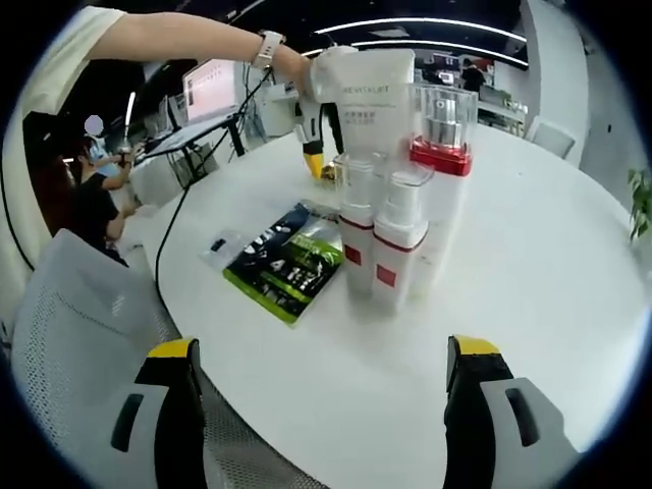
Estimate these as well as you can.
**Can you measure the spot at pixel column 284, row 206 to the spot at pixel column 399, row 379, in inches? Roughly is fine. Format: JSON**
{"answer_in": 11}

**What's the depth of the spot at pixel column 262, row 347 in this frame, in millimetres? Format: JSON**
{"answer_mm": 165}

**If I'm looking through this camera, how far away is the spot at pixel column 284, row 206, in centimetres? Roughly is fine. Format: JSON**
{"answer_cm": 32}

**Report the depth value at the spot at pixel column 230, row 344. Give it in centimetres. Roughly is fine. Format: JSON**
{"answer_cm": 17}

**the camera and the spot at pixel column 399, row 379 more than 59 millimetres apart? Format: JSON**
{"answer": true}

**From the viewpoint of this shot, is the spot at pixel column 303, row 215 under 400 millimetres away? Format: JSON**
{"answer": true}

